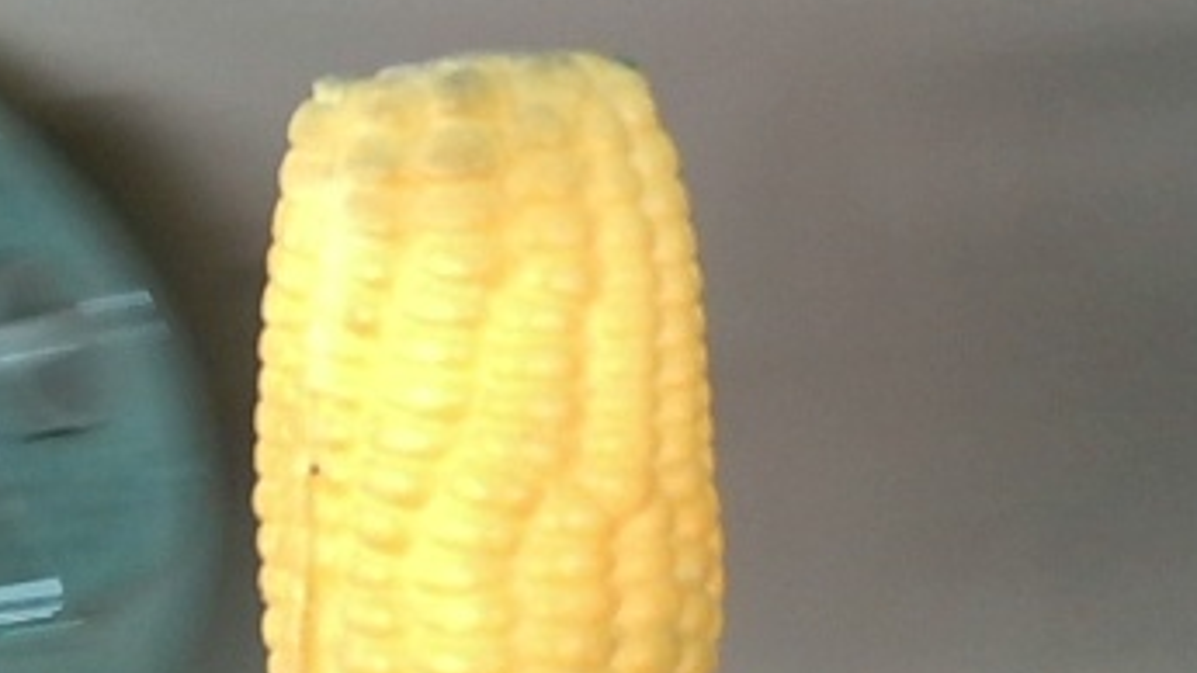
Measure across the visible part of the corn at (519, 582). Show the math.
True size ~ 4.4 cm
Opposite edges: (261, 582), (719, 582)
Size in pixels = 719 - 261 = 458 px
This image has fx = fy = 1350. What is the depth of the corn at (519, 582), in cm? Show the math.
Distance = focal length * true size / size in pixels = 1350 * 4.4 / 458 = 13.0 cm
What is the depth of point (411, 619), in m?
0.121
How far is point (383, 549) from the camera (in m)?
0.121
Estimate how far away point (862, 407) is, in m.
0.360
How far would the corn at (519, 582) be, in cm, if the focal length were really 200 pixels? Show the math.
Distance = focal length * true size / size in pixels = 200 * 4.4 / 458 = 1.9 cm
